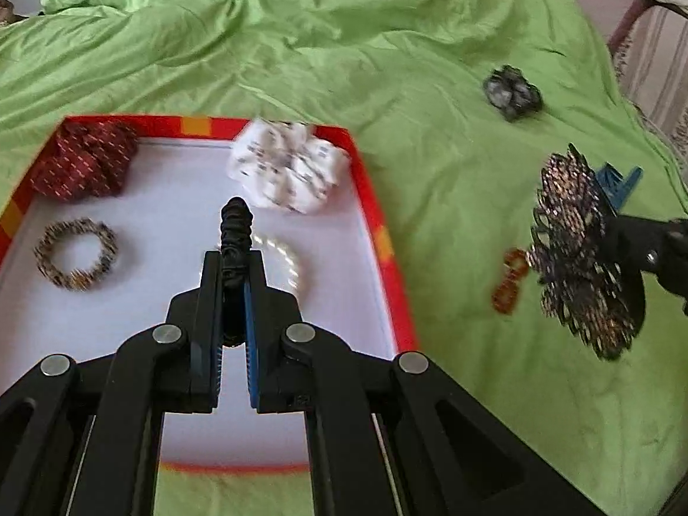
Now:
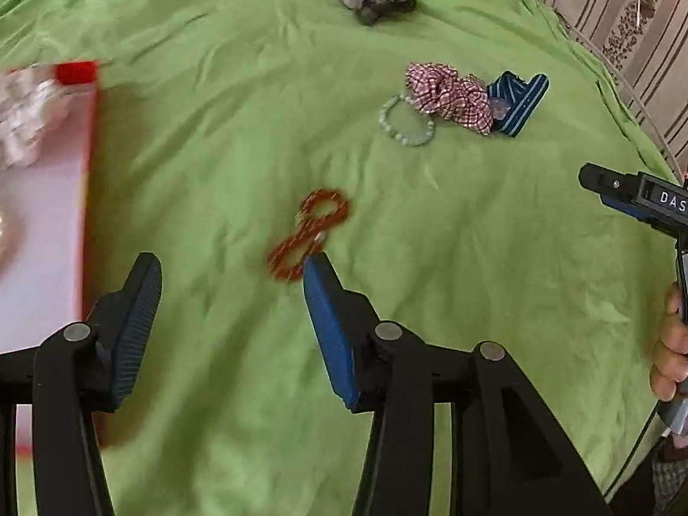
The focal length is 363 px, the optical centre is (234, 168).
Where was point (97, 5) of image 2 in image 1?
[299, 73]
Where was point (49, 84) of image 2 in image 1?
[328, 143]
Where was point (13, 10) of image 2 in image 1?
[207, 58]
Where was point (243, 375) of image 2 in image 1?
[494, 375]
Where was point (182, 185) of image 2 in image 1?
[436, 241]
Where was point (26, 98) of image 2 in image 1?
[302, 150]
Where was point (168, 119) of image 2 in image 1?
[408, 188]
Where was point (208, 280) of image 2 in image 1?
[467, 310]
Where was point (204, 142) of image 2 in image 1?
[440, 209]
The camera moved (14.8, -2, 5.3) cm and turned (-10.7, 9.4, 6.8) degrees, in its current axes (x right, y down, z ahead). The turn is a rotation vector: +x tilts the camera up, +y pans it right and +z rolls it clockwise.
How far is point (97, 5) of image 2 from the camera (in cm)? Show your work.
Same point in image 1: (299, 73)
Lens distortion: too large to triangulate
Depth ~ 36.5 cm
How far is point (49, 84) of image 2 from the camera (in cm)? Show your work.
Same point in image 1: (328, 143)
Lens distortion: too large to triangulate
Depth ~ 22.0 cm
